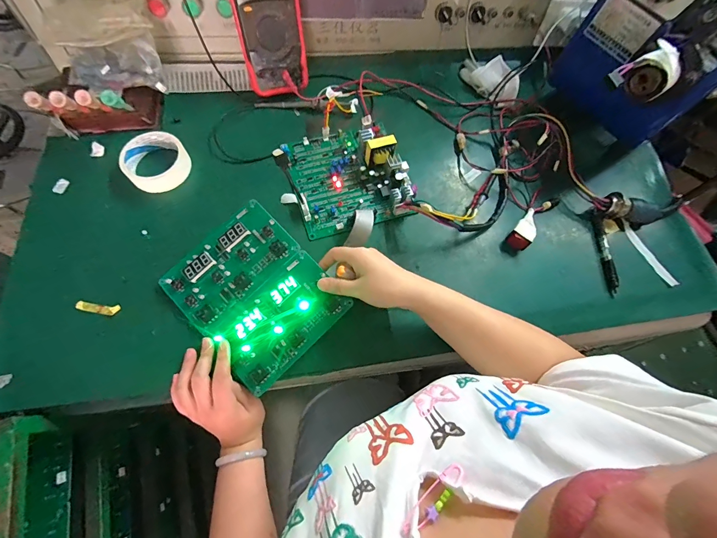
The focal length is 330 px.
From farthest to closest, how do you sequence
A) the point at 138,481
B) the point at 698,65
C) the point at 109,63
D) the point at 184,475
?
the point at 184,475
the point at 138,481
the point at 109,63
the point at 698,65

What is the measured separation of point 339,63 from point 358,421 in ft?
2.107

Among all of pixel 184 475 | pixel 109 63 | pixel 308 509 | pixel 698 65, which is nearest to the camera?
pixel 308 509

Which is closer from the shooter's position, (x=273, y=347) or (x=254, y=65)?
(x=273, y=347)

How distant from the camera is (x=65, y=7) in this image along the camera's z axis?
47.3cm

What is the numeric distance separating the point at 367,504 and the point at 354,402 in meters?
0.360

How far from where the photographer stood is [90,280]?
435 mm

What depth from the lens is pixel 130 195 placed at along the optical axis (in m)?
0.486

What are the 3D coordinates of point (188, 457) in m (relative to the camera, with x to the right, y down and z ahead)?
(-0.377, 0.417, 0.730)

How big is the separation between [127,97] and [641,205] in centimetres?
82.7

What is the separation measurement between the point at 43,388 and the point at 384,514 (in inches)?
16.97

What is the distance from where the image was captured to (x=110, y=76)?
19.95 inches

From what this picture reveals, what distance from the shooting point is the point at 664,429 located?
0.712 ft

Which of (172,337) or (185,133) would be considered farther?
(185,133)

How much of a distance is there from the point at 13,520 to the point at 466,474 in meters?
0.439

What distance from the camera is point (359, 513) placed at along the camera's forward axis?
0.797 feet

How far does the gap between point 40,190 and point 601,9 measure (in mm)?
821

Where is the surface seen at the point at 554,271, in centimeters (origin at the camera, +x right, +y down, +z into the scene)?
(29.5, 0.4, 49.7)

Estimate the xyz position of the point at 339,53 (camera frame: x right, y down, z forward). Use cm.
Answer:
(-3.5, -38.4, 58.9)

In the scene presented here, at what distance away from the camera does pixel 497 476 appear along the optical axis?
232 millimetres

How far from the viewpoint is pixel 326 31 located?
1.828ft

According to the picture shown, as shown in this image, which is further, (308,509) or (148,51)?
(148,51)

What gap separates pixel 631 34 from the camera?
0.431m
